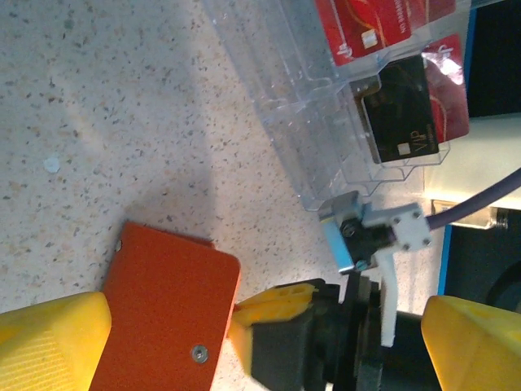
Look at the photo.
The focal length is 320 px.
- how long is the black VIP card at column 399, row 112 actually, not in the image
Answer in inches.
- 3.2 inches
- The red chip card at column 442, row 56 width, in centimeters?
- 2.6 centimeters
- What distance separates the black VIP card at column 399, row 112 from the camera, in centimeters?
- 25.3 centimeters
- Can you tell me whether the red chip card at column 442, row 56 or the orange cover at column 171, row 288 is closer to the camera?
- the orange cover
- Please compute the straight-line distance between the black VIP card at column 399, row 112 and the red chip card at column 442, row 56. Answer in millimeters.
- 48 millimeters
